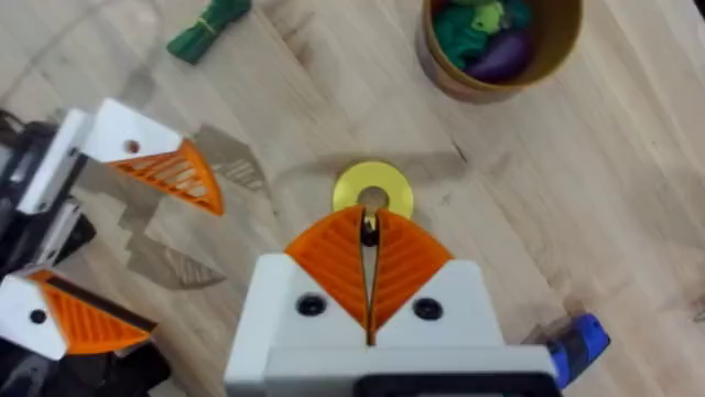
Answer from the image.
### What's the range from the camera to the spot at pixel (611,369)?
Its depth is about 0.501 metres.

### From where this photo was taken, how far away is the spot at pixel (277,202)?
Maybe 0.447 metres.

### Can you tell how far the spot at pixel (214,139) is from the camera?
It's 0.434 metres away.

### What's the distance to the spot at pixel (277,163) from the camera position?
The depth is 0.442 metres.

